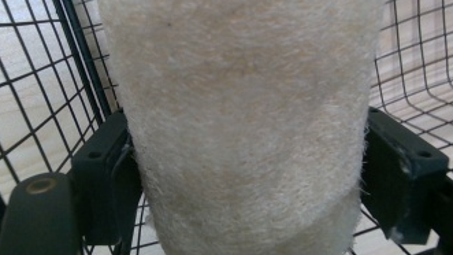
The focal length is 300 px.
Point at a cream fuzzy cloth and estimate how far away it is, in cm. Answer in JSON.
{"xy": [241, 30], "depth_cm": 4.9}
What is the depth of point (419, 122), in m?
0.169
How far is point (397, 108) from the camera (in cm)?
16.4
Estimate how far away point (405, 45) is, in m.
0.154
